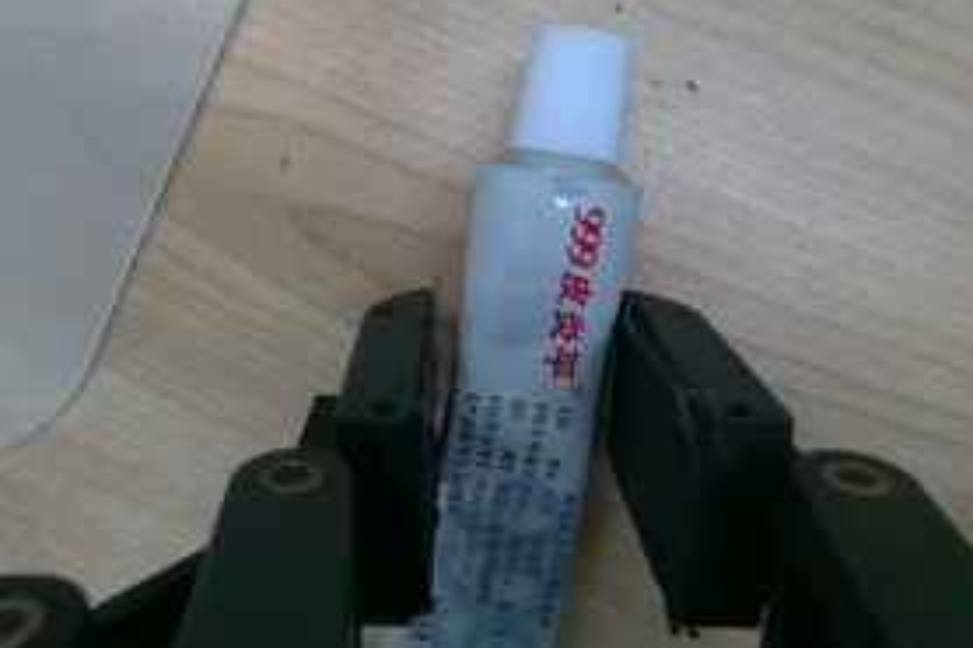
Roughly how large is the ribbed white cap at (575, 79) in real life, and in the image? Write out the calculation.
Actual size ≈ 1.4 cm
Endpoints: (564, 153), (583, 28)
Apparent size = √((583 - 564)² + (153 - 28)²) = 126 px
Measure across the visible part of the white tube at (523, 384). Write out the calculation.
Actual size ≈ 1.7 cm
Endpoints: (457, 372), (601, 398)
Apparent size = √((601 - 457)² + (398 - 372)²) = 146 px
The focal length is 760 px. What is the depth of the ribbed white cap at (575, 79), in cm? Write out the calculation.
Distance = focal length · actual size / apparent size = 760 · 1.4 / 126 = 8.4 cm
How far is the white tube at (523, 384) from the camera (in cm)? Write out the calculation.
Distance = focal length · actual size / apparent size = 760 · 1.7 / 146 = 8.8 cm
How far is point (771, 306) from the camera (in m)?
0.113
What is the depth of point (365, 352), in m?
0.082
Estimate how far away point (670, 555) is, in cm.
7.8
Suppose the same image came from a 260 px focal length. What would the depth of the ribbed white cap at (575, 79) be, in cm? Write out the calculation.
Distance = focal length · actual size / apparent size = 260 · 1.4 / 126 = 2.9 cm
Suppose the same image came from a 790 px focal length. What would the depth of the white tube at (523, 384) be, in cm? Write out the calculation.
Distance = focal length · actual size / apparent size = 790 · 1.7 / 146 = 9.2 cm
